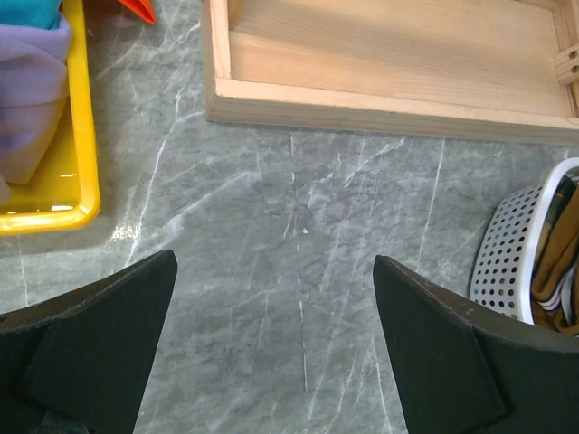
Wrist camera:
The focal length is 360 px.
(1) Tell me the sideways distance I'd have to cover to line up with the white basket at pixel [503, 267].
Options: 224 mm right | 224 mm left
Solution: 224 mm right
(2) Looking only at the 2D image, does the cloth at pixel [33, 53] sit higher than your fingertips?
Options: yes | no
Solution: yes
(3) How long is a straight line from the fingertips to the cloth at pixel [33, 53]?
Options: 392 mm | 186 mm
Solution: 186 mm
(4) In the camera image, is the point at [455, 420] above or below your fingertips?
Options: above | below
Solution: below
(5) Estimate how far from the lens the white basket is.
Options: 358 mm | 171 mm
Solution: 358 mm
